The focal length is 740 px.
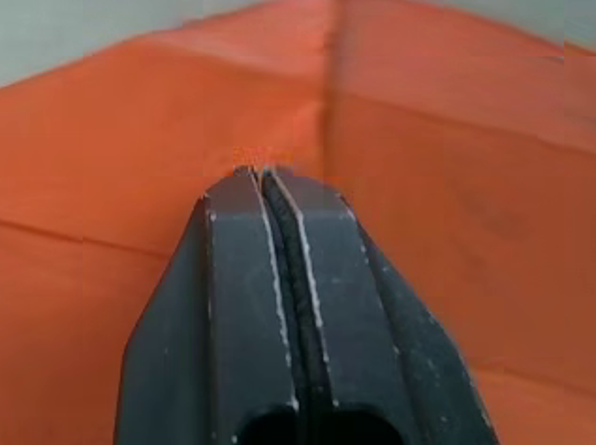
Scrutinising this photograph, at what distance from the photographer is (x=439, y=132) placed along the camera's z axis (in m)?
0.12

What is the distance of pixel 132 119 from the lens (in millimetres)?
110

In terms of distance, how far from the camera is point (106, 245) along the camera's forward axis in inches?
3.83

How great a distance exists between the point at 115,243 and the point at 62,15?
0.161 feet

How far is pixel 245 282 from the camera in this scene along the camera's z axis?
6.7cm

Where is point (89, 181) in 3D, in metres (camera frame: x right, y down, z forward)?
(-0.030, -0.006, 0.103)

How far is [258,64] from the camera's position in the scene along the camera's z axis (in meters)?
0.12

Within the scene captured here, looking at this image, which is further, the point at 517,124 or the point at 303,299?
the point at 517,124

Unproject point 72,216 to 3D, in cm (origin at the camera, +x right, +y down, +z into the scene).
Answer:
(-3.1, -0.1, 9.9)

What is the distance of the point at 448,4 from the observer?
0.15 metres

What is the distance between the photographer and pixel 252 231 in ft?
0.23

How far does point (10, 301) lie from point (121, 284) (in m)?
0.01

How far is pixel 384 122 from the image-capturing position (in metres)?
0.12

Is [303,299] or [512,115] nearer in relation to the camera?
[303,299]

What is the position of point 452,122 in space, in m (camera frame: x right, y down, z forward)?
(0.024, -0.016, 0.119)

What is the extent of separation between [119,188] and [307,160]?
2.8cm

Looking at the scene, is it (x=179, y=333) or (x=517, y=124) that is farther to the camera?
(x=517, y=124)

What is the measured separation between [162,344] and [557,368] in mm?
57

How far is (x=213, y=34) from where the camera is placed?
0.407 feet

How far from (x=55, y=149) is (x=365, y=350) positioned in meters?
0.06
